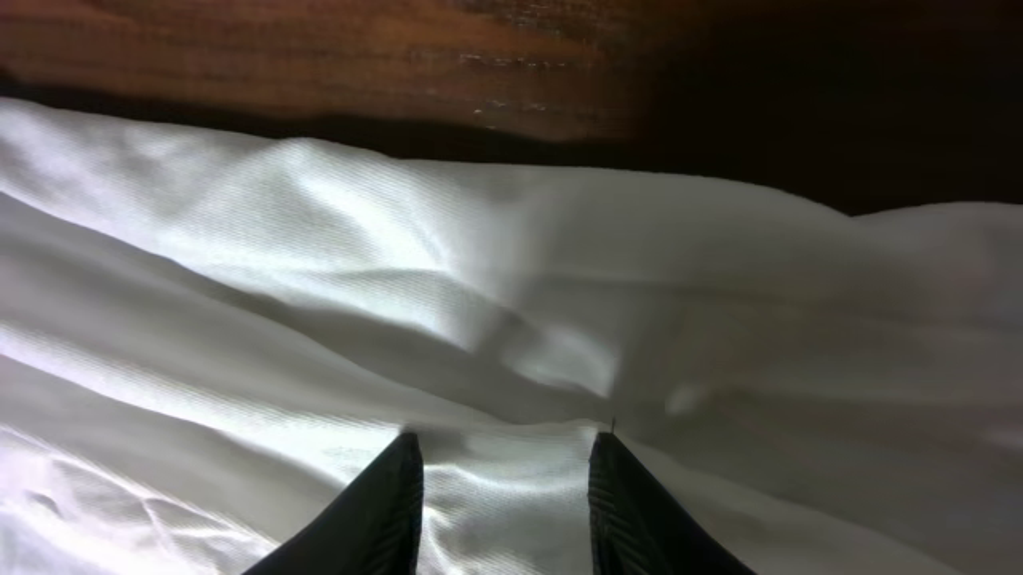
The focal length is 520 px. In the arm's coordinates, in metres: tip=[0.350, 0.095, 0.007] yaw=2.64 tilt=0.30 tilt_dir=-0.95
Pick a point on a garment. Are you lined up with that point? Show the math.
Garment: at (290, 297)
Going straight down, the gripper lands at: (516, 451)
Offset right in the picture ≈ -0.051 m
Offset up in the picture ≈ 0.026 m
Picture right, in the arm's axes = (cos(yaw), sin(yaw)) = (cos(2.64), sin(2.64)) = (-0.877, 0.481)
Picture up, in the arm's axes = (-sin(yaw), cos(yaw)) = (-0.481, -0.877)
Move = offset right × picture right + offset up × picture up = -0.051 × (-0.877, 0.481) + 0.026 × (-0.481, -0.877) = (0.032, -0.047) m
Goal = tip + move = (0.350, 0.095) + (0.032, -0.047) = (0.382, 0.048) m
Length of the move = √(0.032² + (-0.047)²) = 0.057 m
Lined up (within 0.02 m)? 0.057 ≥ 0.02, so no
